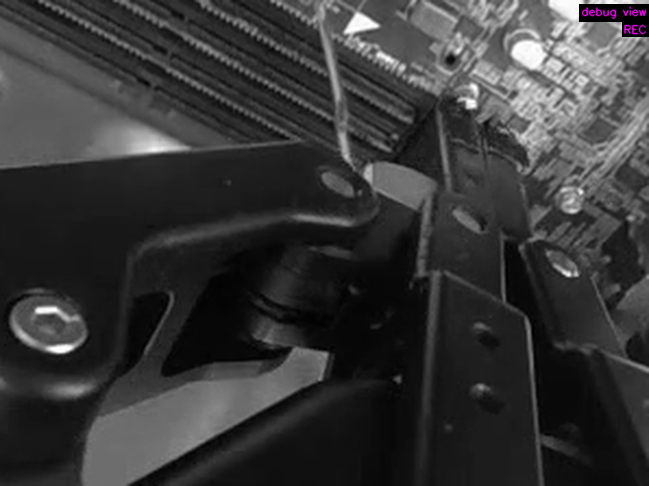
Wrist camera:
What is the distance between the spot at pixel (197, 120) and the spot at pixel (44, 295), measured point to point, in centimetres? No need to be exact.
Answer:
16 cm.
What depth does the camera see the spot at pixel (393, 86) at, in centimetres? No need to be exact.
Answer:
21 cm.
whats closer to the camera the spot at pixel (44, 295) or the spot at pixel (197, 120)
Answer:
The spot at pixel (44, 295).
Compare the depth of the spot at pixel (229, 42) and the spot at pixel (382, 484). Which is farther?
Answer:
The spot at pixel (229, 42).
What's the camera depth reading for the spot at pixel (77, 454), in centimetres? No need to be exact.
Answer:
7 cm.
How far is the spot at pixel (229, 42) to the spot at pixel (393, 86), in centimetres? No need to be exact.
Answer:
4 cm.
